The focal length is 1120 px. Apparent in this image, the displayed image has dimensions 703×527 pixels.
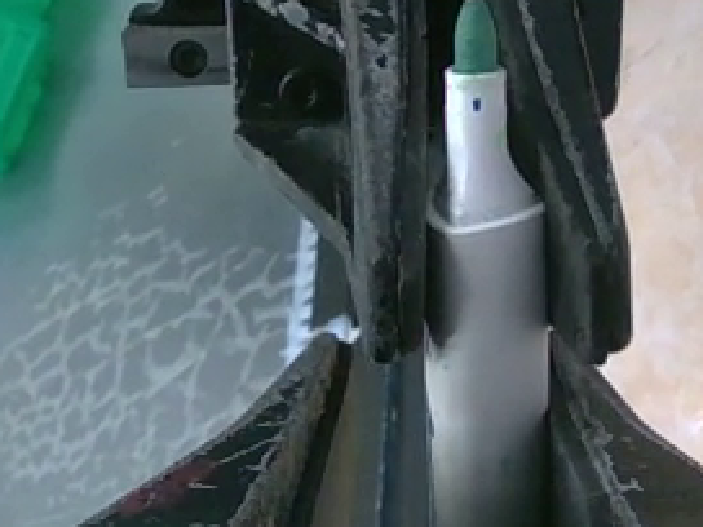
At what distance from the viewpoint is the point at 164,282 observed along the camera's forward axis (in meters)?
0.632

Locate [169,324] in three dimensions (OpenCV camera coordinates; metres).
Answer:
(-0.094, 0.031, 0.608)

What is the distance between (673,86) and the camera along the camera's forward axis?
0.437 metres

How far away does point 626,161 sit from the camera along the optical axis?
1.436ft

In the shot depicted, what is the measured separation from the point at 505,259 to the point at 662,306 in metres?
0.306

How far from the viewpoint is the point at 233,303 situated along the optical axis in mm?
574

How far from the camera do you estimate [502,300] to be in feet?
0.346

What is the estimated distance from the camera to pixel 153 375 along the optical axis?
595mm

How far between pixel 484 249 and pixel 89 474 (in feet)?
1.721

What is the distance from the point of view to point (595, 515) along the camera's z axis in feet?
0.283

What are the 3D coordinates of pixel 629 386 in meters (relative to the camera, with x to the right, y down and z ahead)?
(0.099, 0.043, 0.389)

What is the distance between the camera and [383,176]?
0.359 feet

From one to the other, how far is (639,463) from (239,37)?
9.2 cm

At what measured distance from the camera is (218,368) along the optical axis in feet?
1.834

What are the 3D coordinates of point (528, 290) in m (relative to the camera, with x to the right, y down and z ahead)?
(0.017, 0.003, 0.106)
